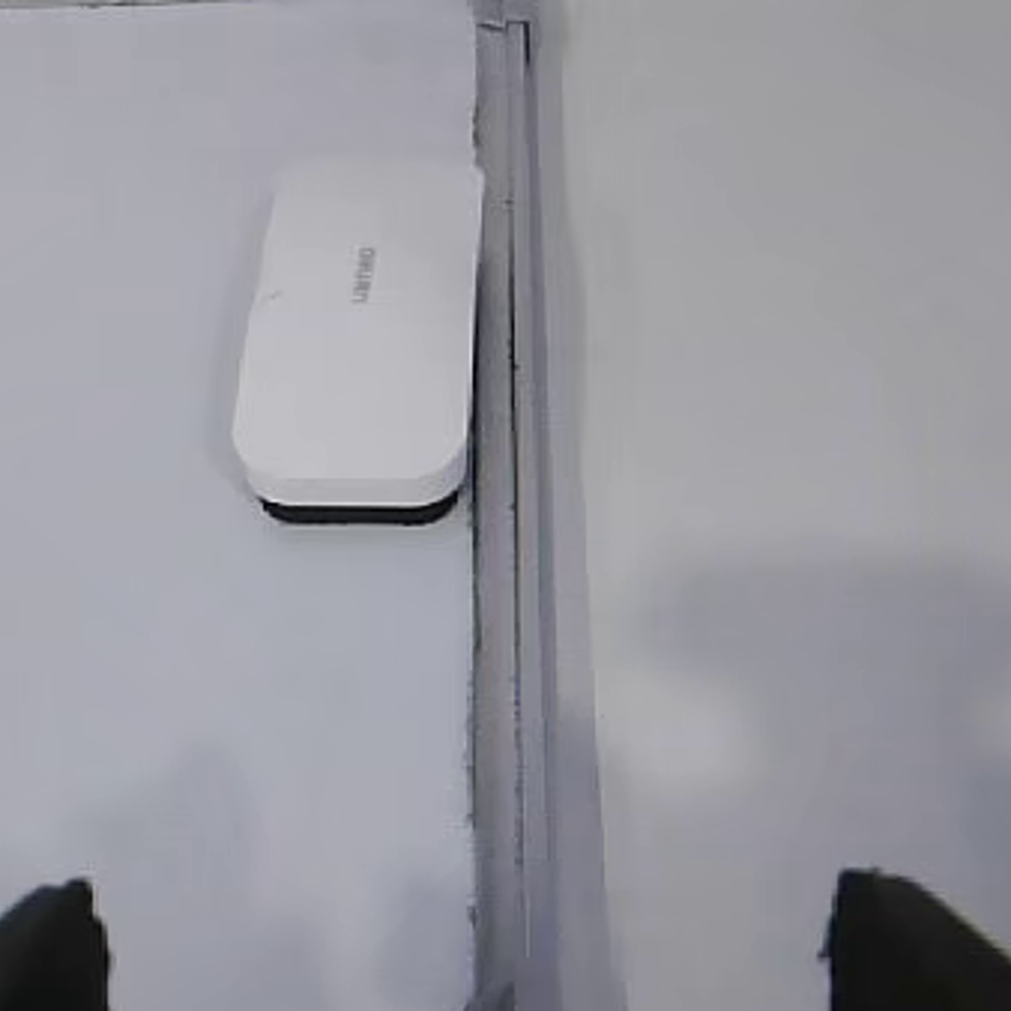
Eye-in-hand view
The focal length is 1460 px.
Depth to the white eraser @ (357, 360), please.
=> 38.3 cm
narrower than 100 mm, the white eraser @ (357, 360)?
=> yes
